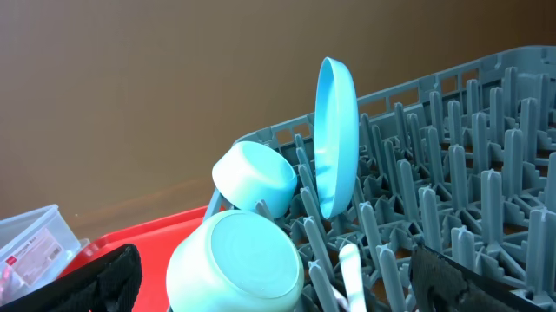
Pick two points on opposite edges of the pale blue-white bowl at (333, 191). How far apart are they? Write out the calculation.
Physical span ≈ 15.3 cm
Opposite edges: (336, 61), (336, 214)
Apparent span = 214 − 61 = 153 px
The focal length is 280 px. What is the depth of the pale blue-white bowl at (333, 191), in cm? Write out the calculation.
Distance from the camera = focal length × physical span ÷ apparent span = 280 × 15.3 ÷ 153 = 28.0 cm
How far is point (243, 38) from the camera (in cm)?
53.9
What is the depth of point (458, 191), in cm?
30.0
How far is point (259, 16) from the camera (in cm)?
52.2
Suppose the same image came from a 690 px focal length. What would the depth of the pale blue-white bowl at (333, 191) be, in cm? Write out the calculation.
Distance from the camera = focal length × physical span ÷ apparent span = 690 × 15.3 ÷ 153 = 69.0 cm
